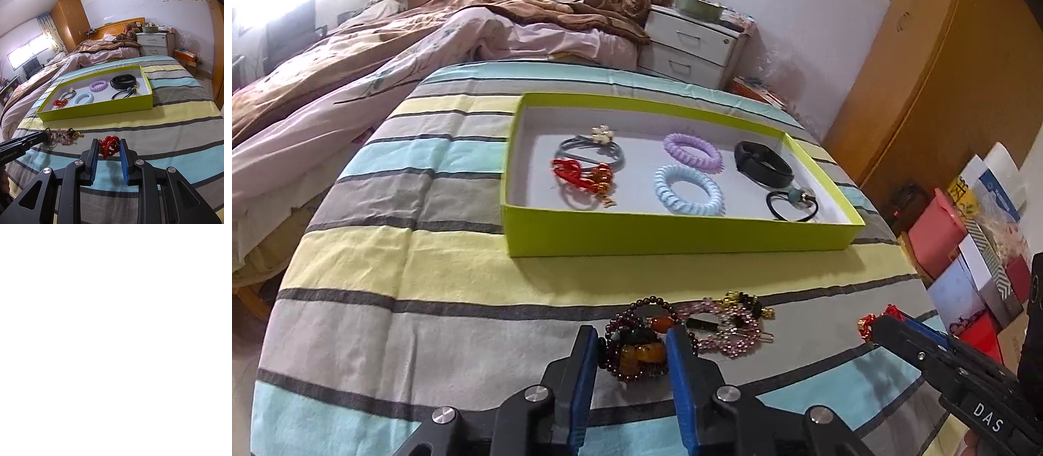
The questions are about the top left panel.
Q: Out of pixel column 171, row 143 and pixel column 32, row 96, which is closer in?
Options: pixel column 32, row 96 | pixel column 171, row 143
A: pixel column 171, row 143
Q: Out of pixel column 75, row 152 and pixel column 102, row 192, which is closer in?
Options: pixel column 75, row 152 | pixel column 102, row 192
A: pixel column 102, row 192
Q: Out of pixel column 64, row 32 and pixel column 140, row 101, which is closer in?
Options: pixel column 140, row 101 | pixel column 64, row 32
A: pixel column 140, row 101
Q: What's the camera's distance to pixel column 124, row 56?
Options: 105.6 centimeters | 148.9 centimeters | 209.9 centimeters | 74.9 centimeters
A: 105.6 centimeters
